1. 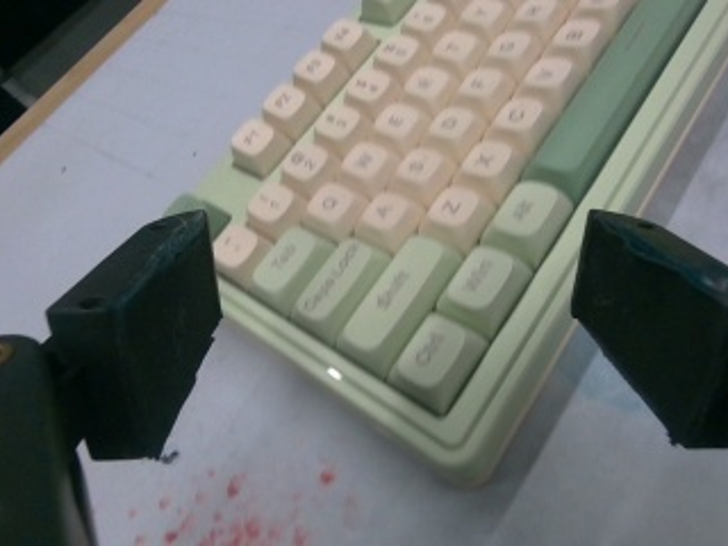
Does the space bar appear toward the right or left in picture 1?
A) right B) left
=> A
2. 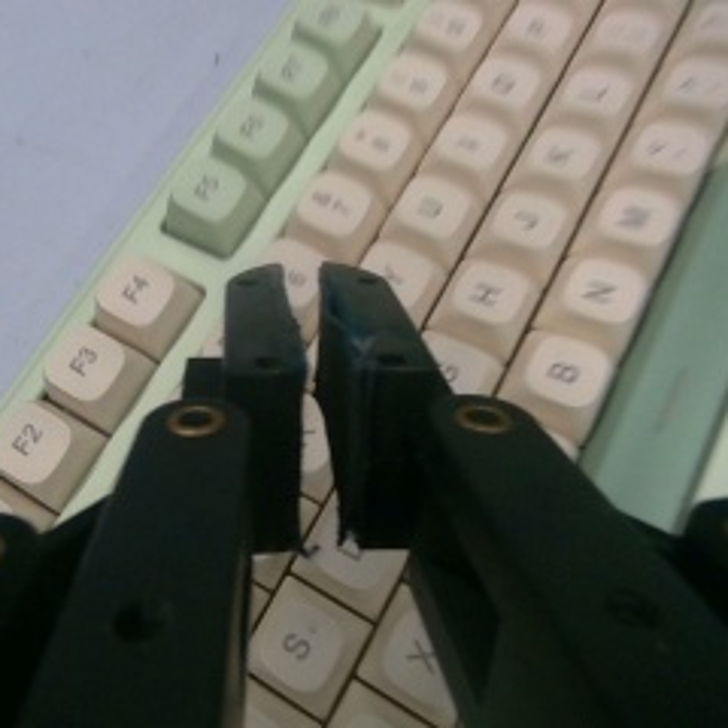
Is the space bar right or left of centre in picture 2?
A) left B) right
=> B
